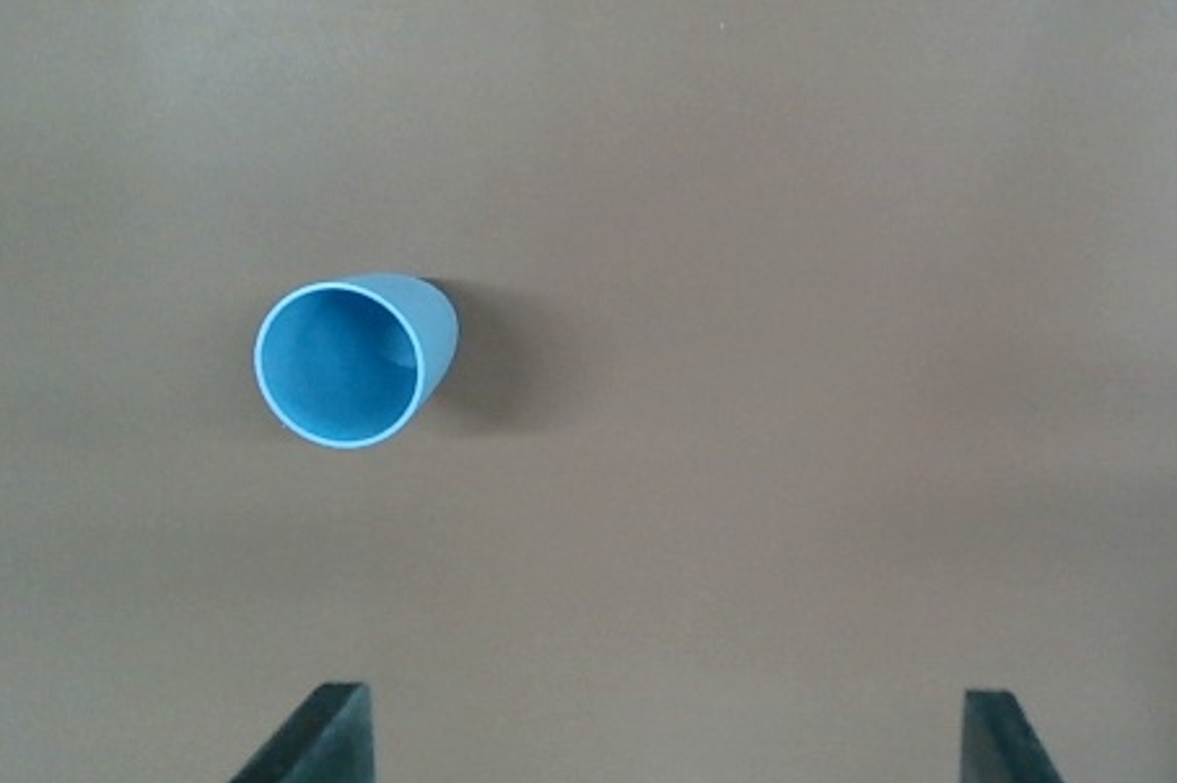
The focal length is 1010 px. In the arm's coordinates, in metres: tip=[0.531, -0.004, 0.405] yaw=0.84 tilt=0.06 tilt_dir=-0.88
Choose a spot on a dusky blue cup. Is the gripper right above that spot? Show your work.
Dusky blue cup: at (351, 361)
Going straight down, the gripper lands at: (722, 329)
Error right in the image: about -0.196 m
Error up in the image: about -0.009 m
Image right, in the arm's axes = (cos(yaw), sin(yaw)) = (cos(0.84), sin(0.84)) = (0.667, 0.745)
Image up, in the arm's axes = (-sin(yaw), cos(yaw)) = (-0.745, 0.667)
Move = error right * image right + error up * image up = -0.196 * (0.667, 0.745) + (-0.009) * (-0.745, 0.667) = (-0.124, -0.152) m
New position = tip + move = (0.531, -0.004) + (-0.124, -0.152) = (0.407, -0.156) m
Length of the move = sqrt((-0.124)^2 + (-0.152)^2) = 0.196 m
Lined up (within 0.02 m)? 0.196 >= 0.02, so no
